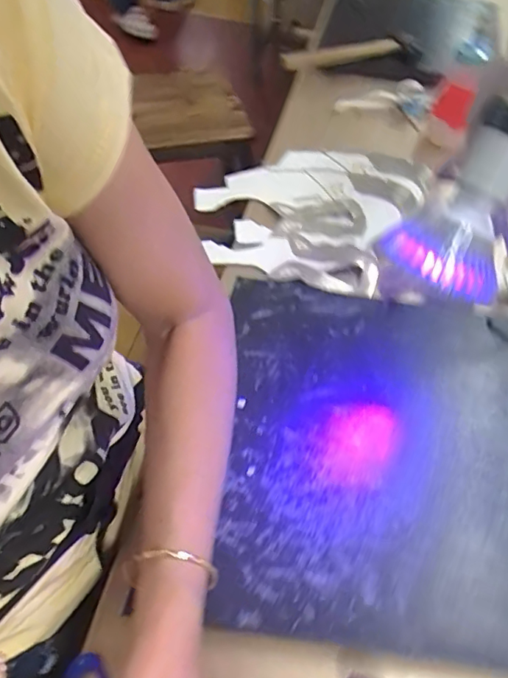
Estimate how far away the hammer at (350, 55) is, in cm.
79.8
